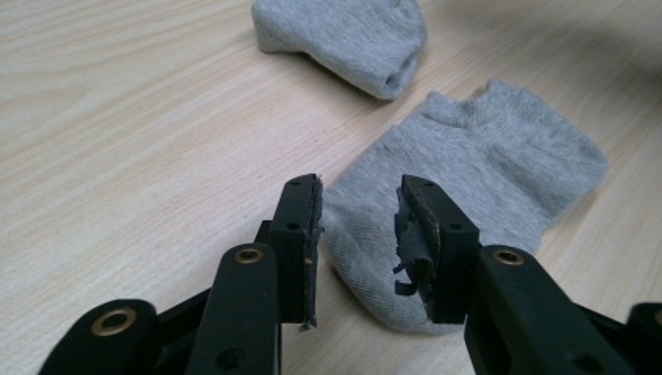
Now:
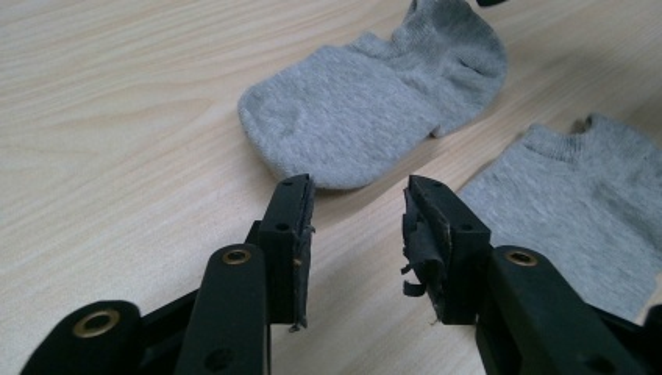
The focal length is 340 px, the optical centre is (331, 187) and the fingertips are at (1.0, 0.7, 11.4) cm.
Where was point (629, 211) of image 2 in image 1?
[518, 172]
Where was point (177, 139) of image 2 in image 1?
[42, 132]
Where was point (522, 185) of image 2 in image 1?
[414, 154]
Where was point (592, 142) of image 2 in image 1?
[486, 107]
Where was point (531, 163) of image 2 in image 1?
[428, 131]
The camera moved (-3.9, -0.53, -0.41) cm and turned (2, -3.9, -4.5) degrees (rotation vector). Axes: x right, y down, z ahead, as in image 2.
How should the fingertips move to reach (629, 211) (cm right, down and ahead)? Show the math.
Same point in image 1: (518, 172)
Lens distortion: small
Corrected for the turn = (518, 172) rotated by (-2, 3.9, 4.5) degrees = (549, 200)
Disparity in x = 549 − 629 = -80 px
Pixels from centre = 549 − 331 = 218 px
Depth = (focal length × move right − pixels from centre × move ahead) / disparity = (340 × (-3.9) − 218 × (-0.41)) / (-80) = (-1326 − (-89.38)) / (-80) = -1236.62 / (-80) = 15.5 cm
Right of the camera ≈ 13.8 cm
Down from the camera ≈ 1.1 cm
From the fingertips = (right, down, depth) − fingertips = (13.8, 1.1, 15.5) − (1.0, 0.7, 11.4) = (12.8, 0.4, 4.1) cm
Between the fingers? no
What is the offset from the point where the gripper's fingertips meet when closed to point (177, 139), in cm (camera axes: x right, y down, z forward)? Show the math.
Same point in image 1: (42, 132)
Lens distortion: small
Corrected for the turn = (42, 132) rotated by (-2, 3.9, 4.5) degrees = (86, 126)
Disparity in x = 86 − 177 = -91 px
Pixels from centre = 86 − 331 = -245 px
Depth = (focal length × move right − pixels from centre × move ahead) / disparity = (340 × (-3.9) − (-245) × (-0.41)) / (-91) = (-1326 − 100.45) / (-91) = -1426.45 / (-91) = 15.7 cm
Right of the camera = (x − centre x) × depth / focal length = (177 − 331) × 15.7 / 340 = -7.1 cm
Down from the camera = (y − centre y) × depth / focal length = (139 − 187) × 15.7 / 340 = -2.2 cm
From the fingertips = (right, down, depth) − fingertips = (-7.1, -2.2, 15.7) − (1.0, 0.7, 11.4) = (-8.1, -2.9, 4.3) cm
Between the fingers? no
